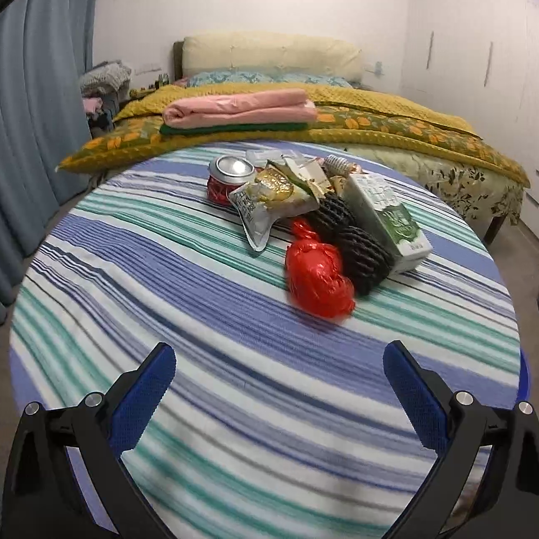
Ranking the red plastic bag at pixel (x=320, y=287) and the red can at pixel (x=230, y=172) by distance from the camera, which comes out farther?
My answer is the red can.
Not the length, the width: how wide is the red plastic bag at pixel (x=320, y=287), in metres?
Roughly 0.048 m.
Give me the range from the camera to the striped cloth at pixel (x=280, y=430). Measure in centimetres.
Around 14.5 cm.
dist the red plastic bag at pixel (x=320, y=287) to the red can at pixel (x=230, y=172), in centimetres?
That's roughly 18.5 cm.
